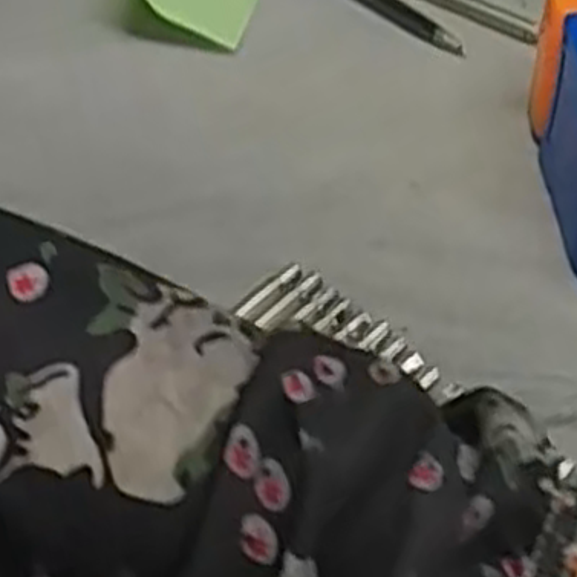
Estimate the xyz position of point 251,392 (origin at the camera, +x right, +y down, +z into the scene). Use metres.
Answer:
(-0.007, 0.019, 0.203)

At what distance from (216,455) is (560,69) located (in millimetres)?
241

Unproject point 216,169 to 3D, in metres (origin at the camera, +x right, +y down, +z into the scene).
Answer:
(-0.026, -0.042, 0.408)

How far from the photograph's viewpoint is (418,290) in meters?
0.372

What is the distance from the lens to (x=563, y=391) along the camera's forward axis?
33.0 cm

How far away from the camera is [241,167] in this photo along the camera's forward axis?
1.327 feet

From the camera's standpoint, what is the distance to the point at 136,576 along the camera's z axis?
0.201m

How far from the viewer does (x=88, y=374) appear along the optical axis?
19.8 centimetres

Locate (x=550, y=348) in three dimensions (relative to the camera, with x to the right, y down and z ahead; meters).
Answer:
(0.083, 0.019, 0.350)

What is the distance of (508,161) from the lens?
1.386 feet

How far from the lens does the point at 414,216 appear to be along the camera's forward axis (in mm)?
404

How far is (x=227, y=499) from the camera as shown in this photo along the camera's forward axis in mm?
195

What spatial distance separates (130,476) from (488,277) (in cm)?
21.2

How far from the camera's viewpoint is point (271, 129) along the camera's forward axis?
16.54 inches

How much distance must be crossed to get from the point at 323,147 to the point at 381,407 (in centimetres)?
22.0
